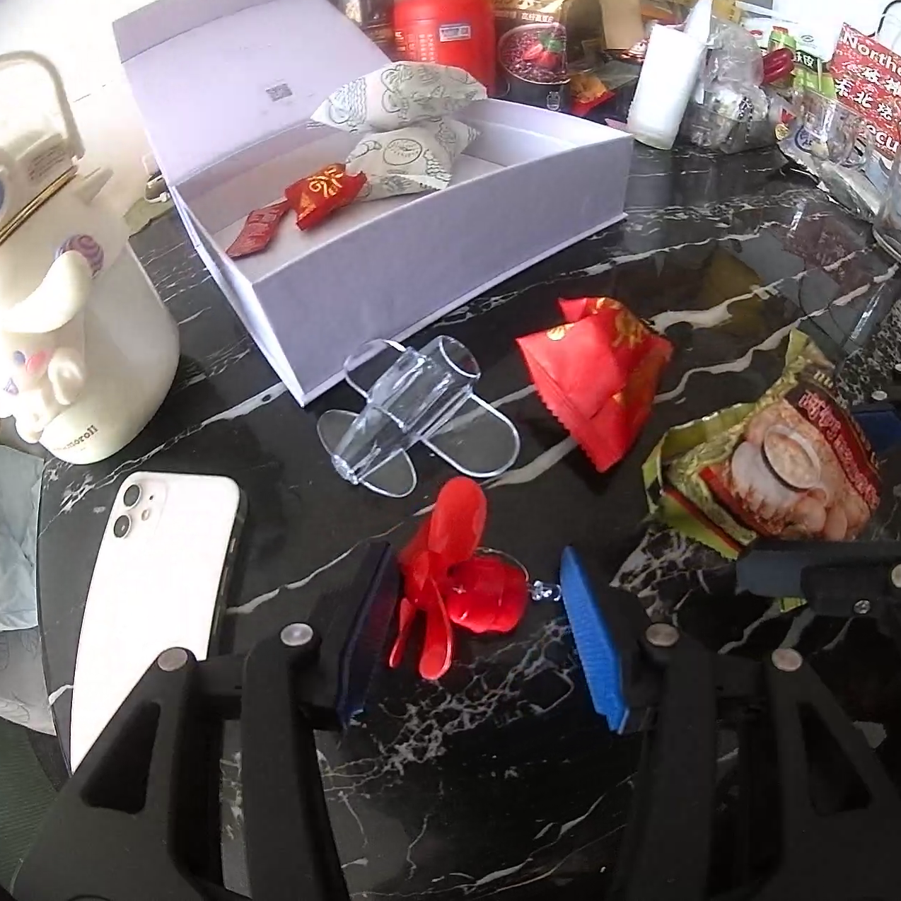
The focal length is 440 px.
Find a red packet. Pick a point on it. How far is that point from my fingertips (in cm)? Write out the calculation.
Where the fingertips would meet: pixel (480, 548), depth ≈ 13.1 cm
Red packet: pixel (594, 378), depth ≈ 13.6 cm
Forward = object depth - fingertip depth = 13.6 - 13.1 = 0.5 cm
Right of the fingertips ≈ 3.7 cm
Down from the fingertips ≈ -5.3 cm
Total distance = √(forward² + right² + down²) = √(0.5² + 3.7² + (-5.3)²) = 6.5 cm
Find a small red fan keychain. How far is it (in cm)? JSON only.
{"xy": [456, 590], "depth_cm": 10.6}
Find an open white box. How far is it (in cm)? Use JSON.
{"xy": [424, 258], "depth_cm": 16.5}
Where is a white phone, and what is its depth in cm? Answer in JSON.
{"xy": [155, 590], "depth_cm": 11.6}
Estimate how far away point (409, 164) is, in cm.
23.2
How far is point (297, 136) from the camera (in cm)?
26.0
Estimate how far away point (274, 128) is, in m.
0.24
